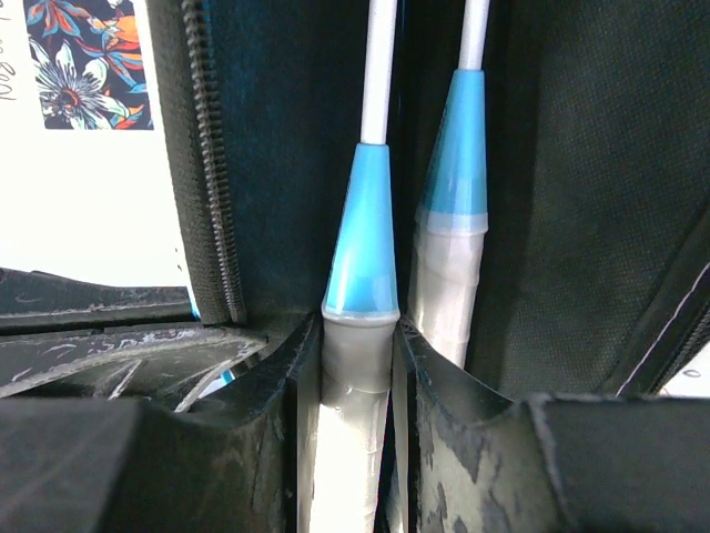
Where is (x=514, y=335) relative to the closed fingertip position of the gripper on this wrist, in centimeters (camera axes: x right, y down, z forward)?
(5.8, 0.4, 0.9)

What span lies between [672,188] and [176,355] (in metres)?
0.141

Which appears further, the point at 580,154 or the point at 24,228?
the point at 24,228

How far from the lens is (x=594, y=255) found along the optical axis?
0.130 meters

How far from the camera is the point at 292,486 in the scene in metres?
0.086

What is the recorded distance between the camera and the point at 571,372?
0.474 ft

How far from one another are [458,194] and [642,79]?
54 millimetres

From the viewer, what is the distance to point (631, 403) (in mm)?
33

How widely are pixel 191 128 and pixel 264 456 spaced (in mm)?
78

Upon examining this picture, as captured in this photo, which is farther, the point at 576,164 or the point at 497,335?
the point at 497,335

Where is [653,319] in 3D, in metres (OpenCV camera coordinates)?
(0.082, 0.013, 0.119)

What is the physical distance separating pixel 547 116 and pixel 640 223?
0.134ft

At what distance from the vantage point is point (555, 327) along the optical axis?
0.146m

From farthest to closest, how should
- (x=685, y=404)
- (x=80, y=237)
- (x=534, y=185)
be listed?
(x=80, y=237) > (x=534, y=185) > (x=685, y=404)

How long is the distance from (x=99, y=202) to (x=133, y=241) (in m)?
0.060

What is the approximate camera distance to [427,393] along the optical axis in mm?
80

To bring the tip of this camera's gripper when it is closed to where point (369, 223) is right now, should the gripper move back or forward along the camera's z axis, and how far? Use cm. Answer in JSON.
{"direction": "back", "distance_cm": 2.7}

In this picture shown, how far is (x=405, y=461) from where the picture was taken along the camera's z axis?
108 mm

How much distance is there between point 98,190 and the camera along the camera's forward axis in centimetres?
48.1

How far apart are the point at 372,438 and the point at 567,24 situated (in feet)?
0.434

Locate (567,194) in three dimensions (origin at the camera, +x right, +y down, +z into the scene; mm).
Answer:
(63, -23, 130)

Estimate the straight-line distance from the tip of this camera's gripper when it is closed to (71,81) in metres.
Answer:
0.453

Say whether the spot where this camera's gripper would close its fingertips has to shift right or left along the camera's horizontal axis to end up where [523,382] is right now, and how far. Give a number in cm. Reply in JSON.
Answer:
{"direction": "right", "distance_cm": 6.3}

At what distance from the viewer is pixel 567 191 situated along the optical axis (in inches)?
5.13

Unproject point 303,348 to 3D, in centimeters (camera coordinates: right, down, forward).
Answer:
(-1.4, 2.0, 11.1)

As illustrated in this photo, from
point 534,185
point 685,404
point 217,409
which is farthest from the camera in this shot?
point 534,185

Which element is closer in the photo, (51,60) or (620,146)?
(620,146)
